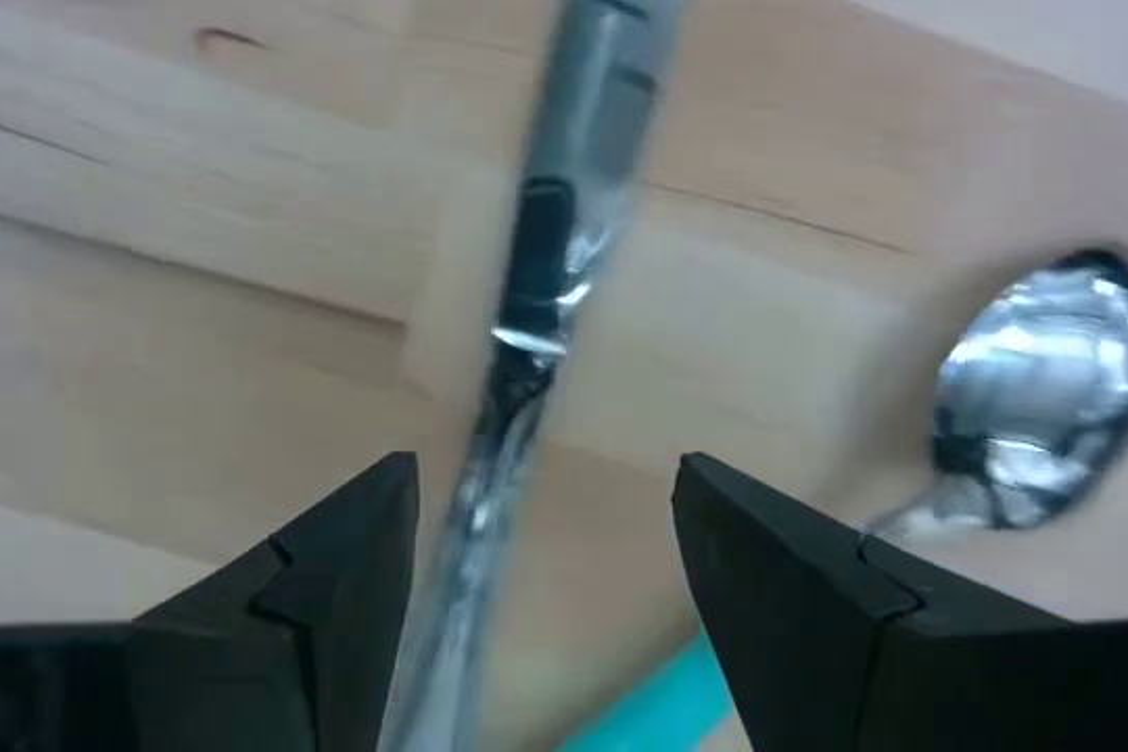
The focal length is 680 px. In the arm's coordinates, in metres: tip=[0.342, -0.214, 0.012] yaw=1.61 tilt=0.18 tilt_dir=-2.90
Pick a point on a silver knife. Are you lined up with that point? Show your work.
Silver knife: at (542, 333)
Spot straight below the gripper: (556, 450)
Gap right in the picture ≈ -0.003 m
Gap up in the picture ≈ 0.023 m
Picture right, in the arm's axes = (cos(yaw), sin(yaw)) = (cos(1.61), sin(1.61)) = (-0.039, 0.999)
Picture up, in the arm's axes = (-sin(yaw), cos(yaw)) = (-0.999, -0.039)
Move = gap right * picture right + gap up * picture up = -0.003 * (-0.039, 0.999) + 0.023 * (-0.999, -0.039) = (-0.023, -0.004) m
New position = tip + move = (0.342, -0.214) + (-0.023, -0.004) = (0.319, -0.218) m
Distance to move = sqrt((-0.023)^2 + (-0.004)^2) = 0.023 m
Lined up (within 0.02 m)? 0.023 >= 0.02, so no
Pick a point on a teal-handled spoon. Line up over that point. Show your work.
Teal-handled spoon: at (1039, 387)
Spot straight below the gripper: (556, 450)
Gap right in the picture ≈ 0.089 m
Gap up in the picture ≈ 0.014 m
Picture right, in the arm's axes = (cos(yaw), sin(yaw)) = (cos(1.61), sin(1.61)) = (-0.039, 0.999)
Picture up, in the arm's axes = (-sin(yaw), cos(yaw)) = (-0.999, -0.039)
Move = gap right * picture right + gap up * picture up = 0.089 * (-0.039, 0.999) + 0.014 * (-0.999, -0.039) = (-0.017, 0.088) m
New position = tip + move = (0.342, -0.214) + (-0.017, 0.088) = (0.325, -0.126) m
Distance to move = sqrt((-0.017)^2 + 0.088^2) = 0.090 m
Lined up already (within 0.02 m)? 0.090 >= 0.02, so no
